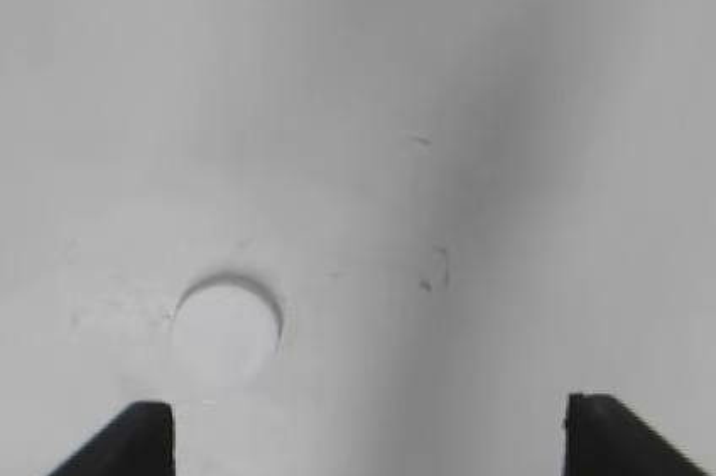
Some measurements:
Where in the image can you see the cap? Not visible? Then just say skip.

column 228, row 324

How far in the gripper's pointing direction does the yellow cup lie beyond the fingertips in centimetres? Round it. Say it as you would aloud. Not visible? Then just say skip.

skip

